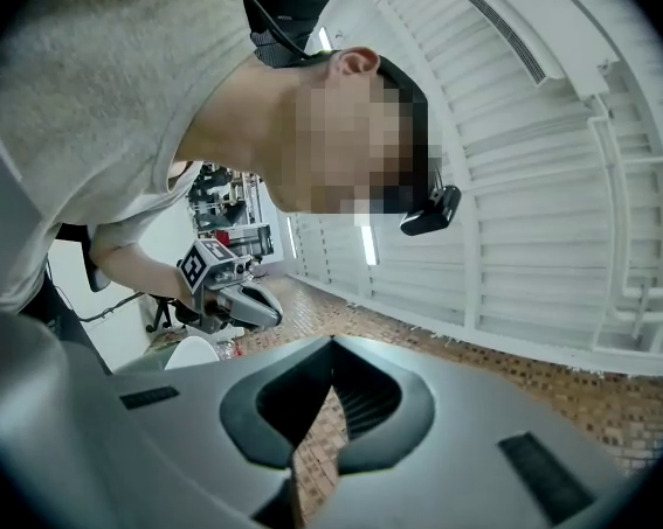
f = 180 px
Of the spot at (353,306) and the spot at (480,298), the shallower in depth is the spot at (480,298).
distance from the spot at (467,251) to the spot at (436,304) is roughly eighty-one centimetres
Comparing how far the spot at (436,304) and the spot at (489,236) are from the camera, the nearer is the spot at (489,236).
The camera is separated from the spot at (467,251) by one hundred forty-five centimetres.
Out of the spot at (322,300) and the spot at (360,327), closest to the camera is the spot at (360,327).
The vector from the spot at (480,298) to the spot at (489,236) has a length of sixty-three centimetres.
